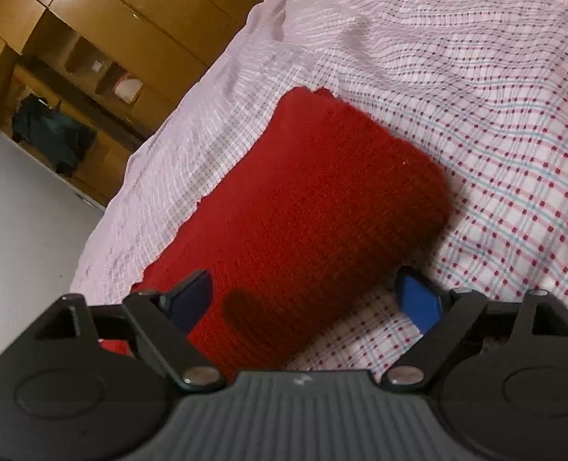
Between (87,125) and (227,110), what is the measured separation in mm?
2820

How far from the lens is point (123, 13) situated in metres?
2.02

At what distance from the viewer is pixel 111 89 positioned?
2.65 metres

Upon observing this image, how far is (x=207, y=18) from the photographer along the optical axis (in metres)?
2.18

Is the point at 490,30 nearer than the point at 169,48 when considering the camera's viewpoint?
Yes

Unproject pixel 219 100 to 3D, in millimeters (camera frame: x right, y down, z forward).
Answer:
(-112, -217, 556)

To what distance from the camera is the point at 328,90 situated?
0.24m

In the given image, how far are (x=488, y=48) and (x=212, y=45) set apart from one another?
2.57m

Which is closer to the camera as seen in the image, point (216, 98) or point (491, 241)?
point (491, 241)

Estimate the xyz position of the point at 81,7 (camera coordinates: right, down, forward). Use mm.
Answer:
(-1577, -1614, 1907)

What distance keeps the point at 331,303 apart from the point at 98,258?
0.89m

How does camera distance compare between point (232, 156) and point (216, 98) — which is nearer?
point (232, 156)

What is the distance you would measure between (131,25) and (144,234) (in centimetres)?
234.7

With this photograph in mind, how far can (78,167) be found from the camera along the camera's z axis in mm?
2984

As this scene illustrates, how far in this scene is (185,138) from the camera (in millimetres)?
680

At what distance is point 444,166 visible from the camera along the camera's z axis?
0.438 ft

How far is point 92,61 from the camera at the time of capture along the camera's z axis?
2.55 meters

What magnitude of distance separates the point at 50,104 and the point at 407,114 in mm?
3332

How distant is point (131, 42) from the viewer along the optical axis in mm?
2158

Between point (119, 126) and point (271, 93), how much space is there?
3.11 meters

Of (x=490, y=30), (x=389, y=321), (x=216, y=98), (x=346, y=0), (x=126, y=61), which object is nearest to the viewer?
(x=389, y=321)

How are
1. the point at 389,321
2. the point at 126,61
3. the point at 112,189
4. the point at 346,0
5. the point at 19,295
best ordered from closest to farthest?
the point at 389,321
the point at 346,0
the point at 19,295
the point at 126,61
the point at 112,189

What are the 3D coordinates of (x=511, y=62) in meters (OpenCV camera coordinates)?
(0.109, -0.079, 0.128)
